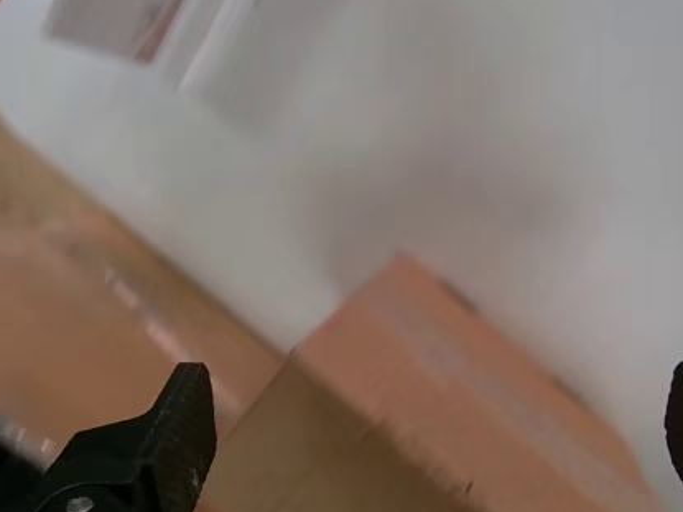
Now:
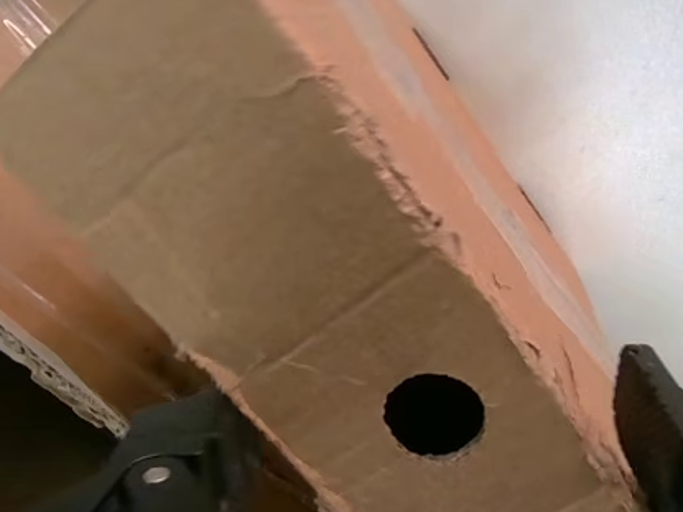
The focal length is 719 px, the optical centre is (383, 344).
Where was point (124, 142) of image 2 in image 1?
[286, 463]
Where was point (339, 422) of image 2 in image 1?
out of view
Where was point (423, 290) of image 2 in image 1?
out of view
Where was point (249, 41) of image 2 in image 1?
[353, 405]
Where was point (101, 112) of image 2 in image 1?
[272, 449]
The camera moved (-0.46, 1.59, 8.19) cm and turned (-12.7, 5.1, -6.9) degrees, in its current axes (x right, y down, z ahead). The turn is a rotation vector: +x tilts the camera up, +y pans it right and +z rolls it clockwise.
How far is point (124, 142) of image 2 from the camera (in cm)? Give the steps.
Same point in image 1: (286, 463)
Lens distortion: small
Corrected for the turn = (286, 463) rotated by (12.7, -5.1, 6.9) degrees = (217, 287)
Disparity in y = 287 − 142 = 145 px
Pixels from centre = 287 − 344 = -57 px
Depth = (focal length × move down − pixels from centre × move ahead) ÷ disparity = (719 × 1.59 − (-57) × 8.19) ÷ 145 = (1143.21 − (-466.83)) ÷ 145 = 1610.04 ÷ 145 = 11.1 cm
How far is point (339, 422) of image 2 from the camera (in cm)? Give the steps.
Same point in image 1: out of view, so can't triangulate
Depth by eye ≈ 12.8 cm
